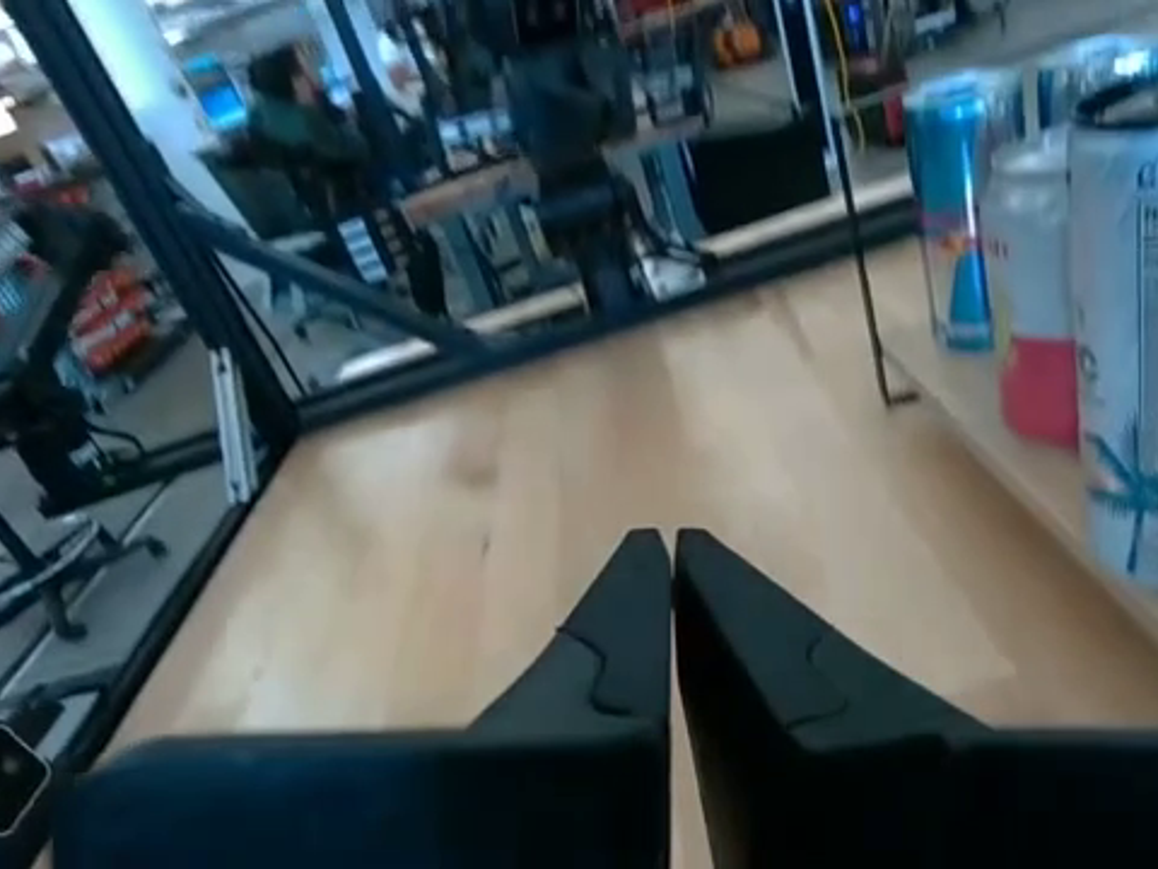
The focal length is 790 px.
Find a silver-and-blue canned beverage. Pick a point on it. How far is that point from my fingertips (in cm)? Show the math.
Where the fingertips would meet: at (667, 568), depth ≈ 10.9 cm
Silver-and-blue canned beverage: at (966, 109), depth ≈ 35.5 cm
Ahead = object depth - fingertip depth = 35.5 - 10.9 = 24.6 cm
Right of the fingertips ≈ 16.1 cm
Down from the fingertips ≈ -16.7 cm
Total distance = √(ahead² + right² + down²) = √(24.6² + 16.1² + (-16.7)²) = 33.8 cm
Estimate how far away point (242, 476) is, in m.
0.702
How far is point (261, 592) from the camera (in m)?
0.546
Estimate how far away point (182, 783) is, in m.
0.036
